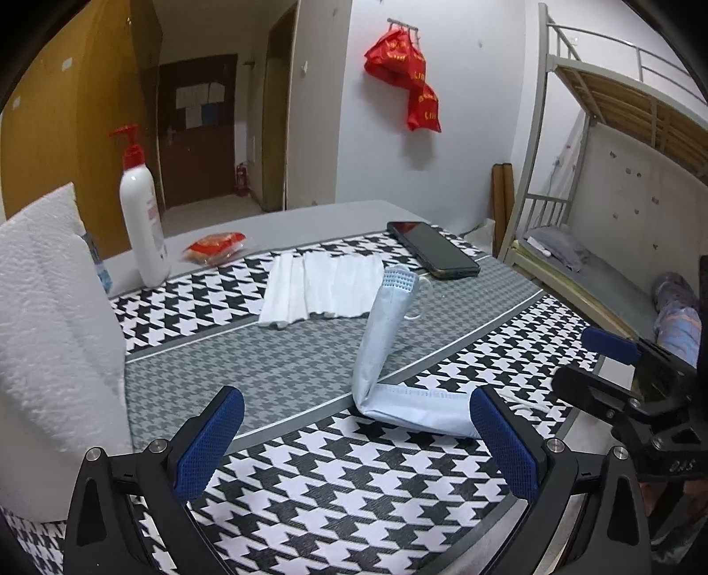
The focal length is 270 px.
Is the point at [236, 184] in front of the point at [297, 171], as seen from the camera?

nope

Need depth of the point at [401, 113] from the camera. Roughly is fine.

around 1157 mm

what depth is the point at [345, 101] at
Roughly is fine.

around 1001 mm

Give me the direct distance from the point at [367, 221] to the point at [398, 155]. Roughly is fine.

around 1114 mm

